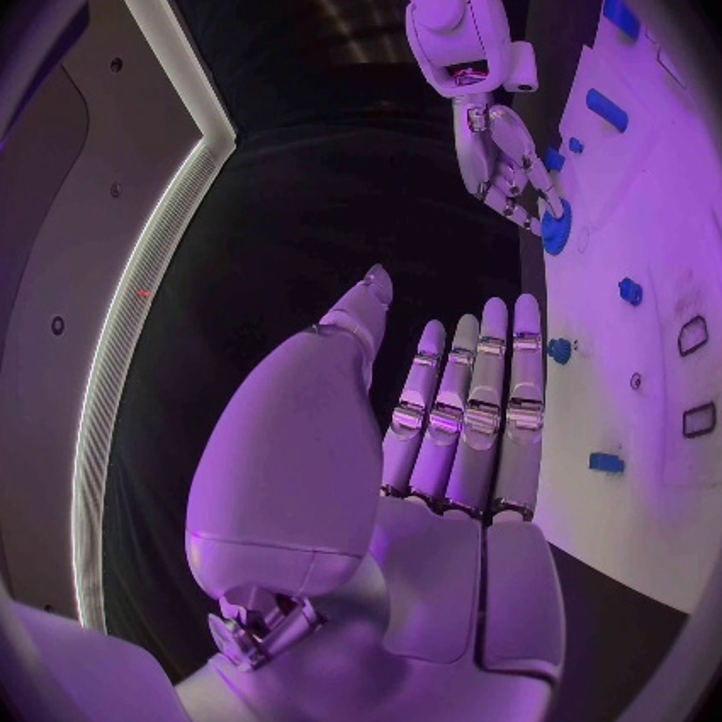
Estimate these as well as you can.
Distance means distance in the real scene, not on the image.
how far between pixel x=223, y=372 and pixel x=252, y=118 1575 millimeters
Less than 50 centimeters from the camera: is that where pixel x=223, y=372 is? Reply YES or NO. NO
